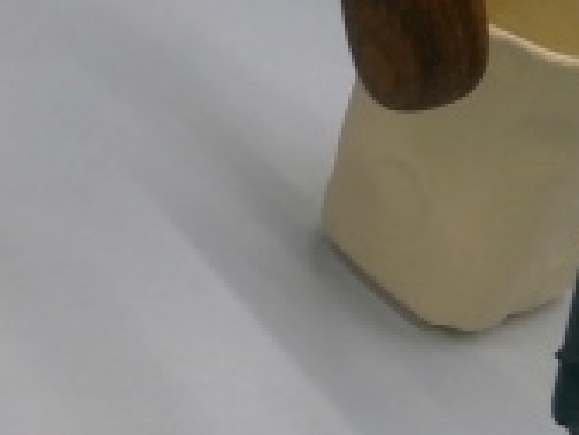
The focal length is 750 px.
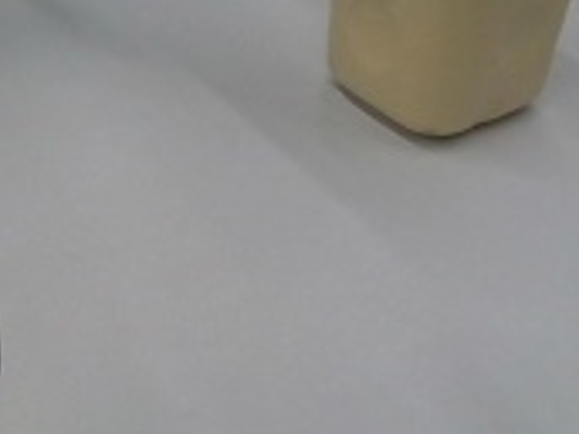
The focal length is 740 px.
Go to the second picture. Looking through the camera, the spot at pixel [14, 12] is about 401 millimeters away.
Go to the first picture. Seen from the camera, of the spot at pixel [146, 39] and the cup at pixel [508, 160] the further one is the spot at pixel [146, 39].
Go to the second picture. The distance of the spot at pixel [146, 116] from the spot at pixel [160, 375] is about 143 millimeters.
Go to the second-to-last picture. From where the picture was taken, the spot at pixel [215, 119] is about 384 millimeters away.
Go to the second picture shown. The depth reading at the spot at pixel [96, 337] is 228 millimeters.
